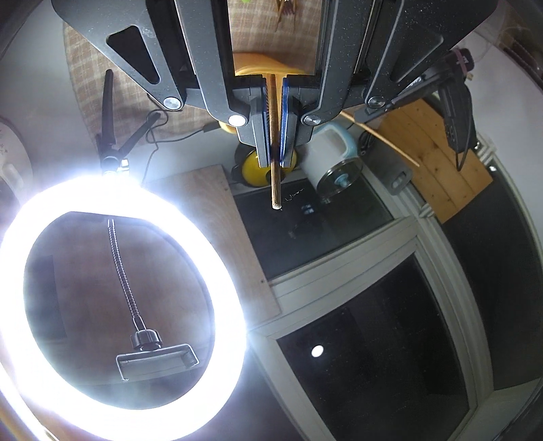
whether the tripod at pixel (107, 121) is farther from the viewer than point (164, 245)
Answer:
No
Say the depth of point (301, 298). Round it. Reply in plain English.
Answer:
I'd say 46 centimeters.
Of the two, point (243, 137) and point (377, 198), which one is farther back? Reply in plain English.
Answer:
Point (377, 198), I'd say.
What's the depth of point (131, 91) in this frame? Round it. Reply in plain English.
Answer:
It's roughly 26 centimeters from the lens.
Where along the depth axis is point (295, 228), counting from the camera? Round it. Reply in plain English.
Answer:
Maybe 64 centimeters.
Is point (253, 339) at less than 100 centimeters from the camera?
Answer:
Yes
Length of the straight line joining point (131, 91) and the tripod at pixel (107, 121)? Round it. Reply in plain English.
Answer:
Best guess: 11 centimeters.
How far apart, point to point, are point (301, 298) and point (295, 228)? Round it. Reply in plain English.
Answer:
It comes to 23 centimeters.
